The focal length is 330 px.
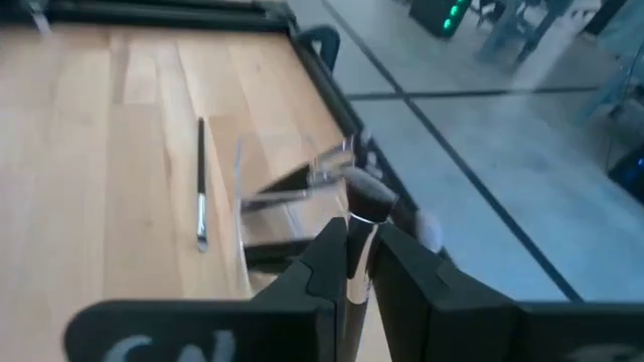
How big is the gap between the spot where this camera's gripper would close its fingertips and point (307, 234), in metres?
0.176

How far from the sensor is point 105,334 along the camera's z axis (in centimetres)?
3.4

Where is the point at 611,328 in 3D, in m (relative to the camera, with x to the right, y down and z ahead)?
(0.030, 0.015, 0.033)

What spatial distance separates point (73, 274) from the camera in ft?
0.714

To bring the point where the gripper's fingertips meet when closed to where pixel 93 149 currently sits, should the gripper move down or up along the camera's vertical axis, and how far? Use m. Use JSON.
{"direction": "up", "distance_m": 0.044}

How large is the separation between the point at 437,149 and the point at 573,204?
839 millimetres

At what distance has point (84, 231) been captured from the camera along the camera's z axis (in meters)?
0.238

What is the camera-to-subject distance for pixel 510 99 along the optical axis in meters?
2.495

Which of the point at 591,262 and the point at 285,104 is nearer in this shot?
the point at 285,104

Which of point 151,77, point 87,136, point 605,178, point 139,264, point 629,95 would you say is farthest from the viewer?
point 629,95

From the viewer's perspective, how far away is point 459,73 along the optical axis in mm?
2552

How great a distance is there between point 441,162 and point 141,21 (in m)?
1.618

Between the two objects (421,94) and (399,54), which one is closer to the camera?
(421,94)

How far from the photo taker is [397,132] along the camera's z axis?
6.062 feet

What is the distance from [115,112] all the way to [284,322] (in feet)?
1.194

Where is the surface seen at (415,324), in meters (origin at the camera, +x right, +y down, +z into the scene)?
(0.019, 0.029, 0.063)

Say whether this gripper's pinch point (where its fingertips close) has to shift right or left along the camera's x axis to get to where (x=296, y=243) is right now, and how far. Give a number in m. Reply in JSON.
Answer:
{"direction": "left", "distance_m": 0.029}

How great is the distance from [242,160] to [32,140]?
17.8cm

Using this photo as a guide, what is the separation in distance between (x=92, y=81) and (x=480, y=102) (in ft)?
8.134

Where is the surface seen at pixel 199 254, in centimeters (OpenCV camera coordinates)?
(-9.3, 5.9, 24.8)

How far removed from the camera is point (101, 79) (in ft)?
1.143

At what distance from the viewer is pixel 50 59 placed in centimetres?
35.0

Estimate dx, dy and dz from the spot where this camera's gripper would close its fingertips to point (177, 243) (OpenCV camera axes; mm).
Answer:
(-121, 33, 140)

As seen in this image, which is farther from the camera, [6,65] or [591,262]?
[591,262]

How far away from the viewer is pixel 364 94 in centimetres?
202.2

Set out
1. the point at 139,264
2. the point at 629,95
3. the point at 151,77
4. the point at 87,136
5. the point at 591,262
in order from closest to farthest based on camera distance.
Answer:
the point at 139,264
the point at 87,136
the point at 151,77
the point at 591,262
the point at 629,95

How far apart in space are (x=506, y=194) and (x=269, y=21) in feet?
5.495
